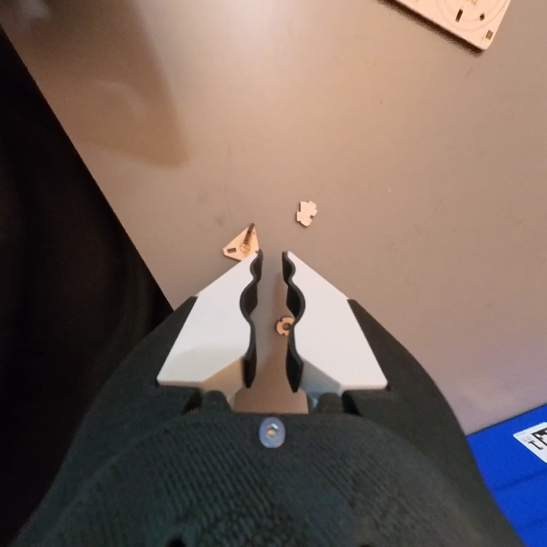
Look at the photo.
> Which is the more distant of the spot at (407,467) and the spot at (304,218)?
Measured from the camera, the farther of the spot at (407,467) and the spot at (304,218) is the spot at (304,218).
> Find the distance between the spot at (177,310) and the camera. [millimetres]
The distance between the camera and the spot at (177,310) comes out to 88mm.
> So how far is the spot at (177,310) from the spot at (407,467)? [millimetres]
Measured in 3D, the distance from the spot at (177,310) to the spot at (407,467) is 80mm.
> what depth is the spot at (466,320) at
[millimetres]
The spot at (466,320) has a depth from the camera of 220mm.
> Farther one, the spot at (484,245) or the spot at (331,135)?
Of the two, the spot at (484,245) and the spot at (331,135), the farther is the spot at (484,245).
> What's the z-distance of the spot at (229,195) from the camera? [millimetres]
From the lens, the spot at (229,195) is about 161mm away.
